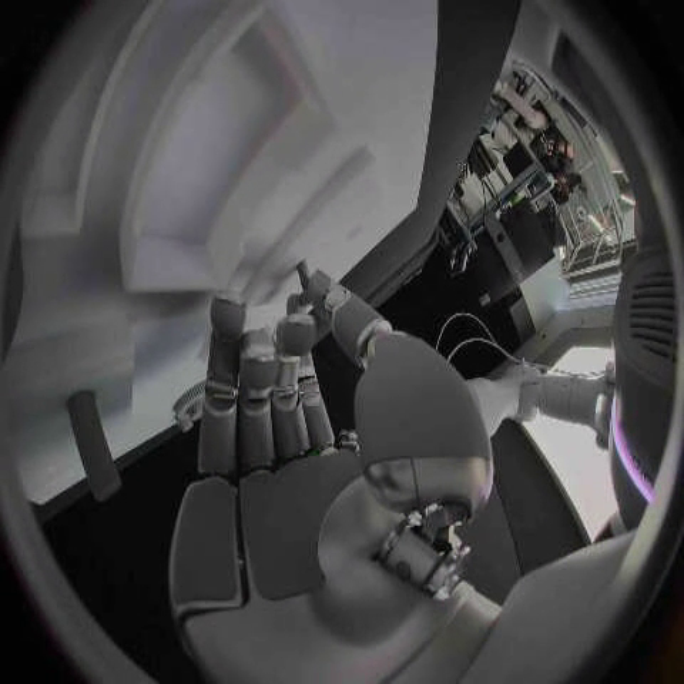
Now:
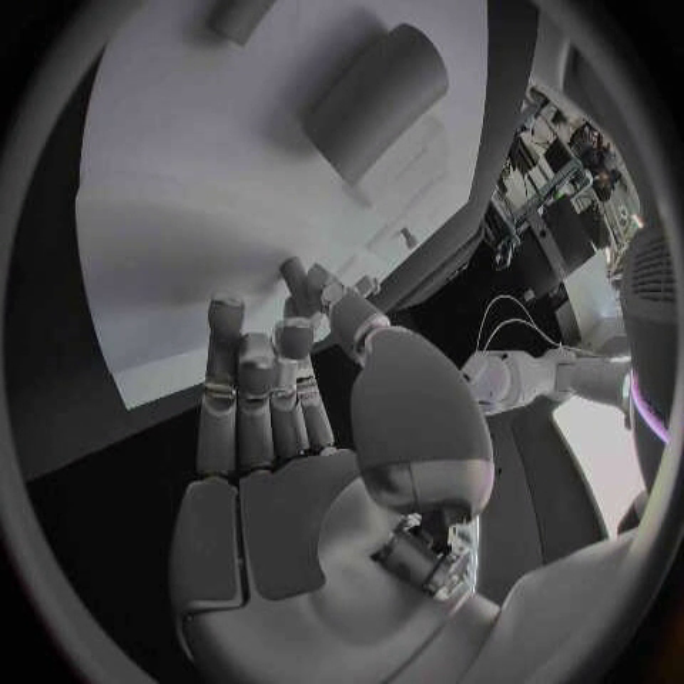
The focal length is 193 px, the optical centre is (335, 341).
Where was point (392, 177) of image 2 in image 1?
[213, 190]
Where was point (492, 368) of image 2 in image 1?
hidden
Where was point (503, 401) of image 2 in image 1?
hidden
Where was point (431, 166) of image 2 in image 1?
[323, 147]
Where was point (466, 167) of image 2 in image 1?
[409, 154]
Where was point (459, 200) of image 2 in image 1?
[403, 206]
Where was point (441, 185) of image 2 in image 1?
[359, 185]
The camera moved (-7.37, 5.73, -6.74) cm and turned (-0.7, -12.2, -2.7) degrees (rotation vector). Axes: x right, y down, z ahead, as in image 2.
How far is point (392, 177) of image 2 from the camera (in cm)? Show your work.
Match in image 1: (213, 190)
Lens distortion: too large to triangulate
Estimated depth ≈ 12.7 cm
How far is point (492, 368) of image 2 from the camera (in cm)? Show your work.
Match in image 1: hidden, so can't triangulate
Estimated depth ≈ 27.7 cm
